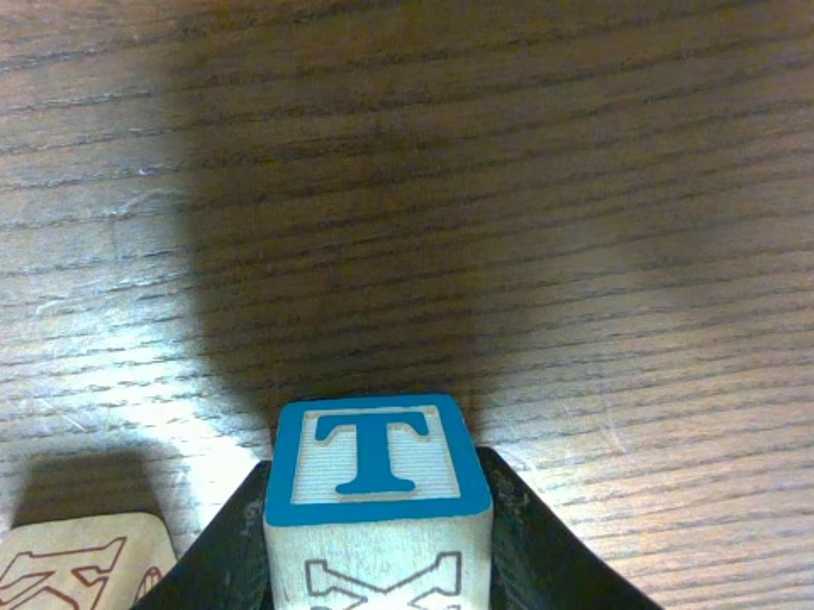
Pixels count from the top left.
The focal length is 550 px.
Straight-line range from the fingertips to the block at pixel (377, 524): 3 centimetres.
